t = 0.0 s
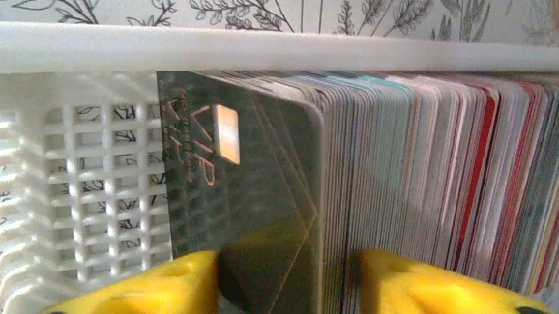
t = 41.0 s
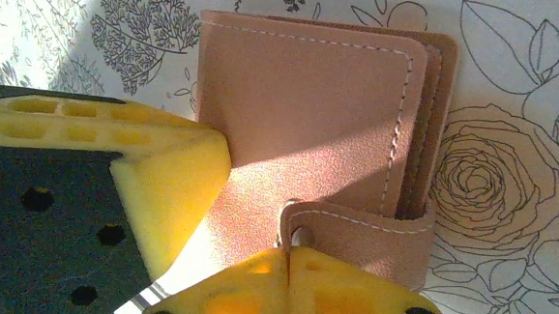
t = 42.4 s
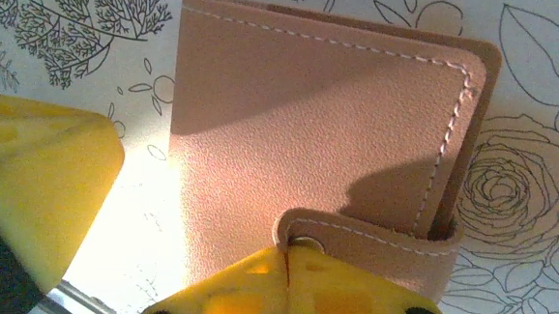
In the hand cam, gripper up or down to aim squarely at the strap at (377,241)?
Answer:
up
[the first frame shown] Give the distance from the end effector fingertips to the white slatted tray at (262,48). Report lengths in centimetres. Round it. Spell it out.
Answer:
six centimetres
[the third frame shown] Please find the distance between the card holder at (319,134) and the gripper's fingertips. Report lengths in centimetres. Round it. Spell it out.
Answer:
three centimetres
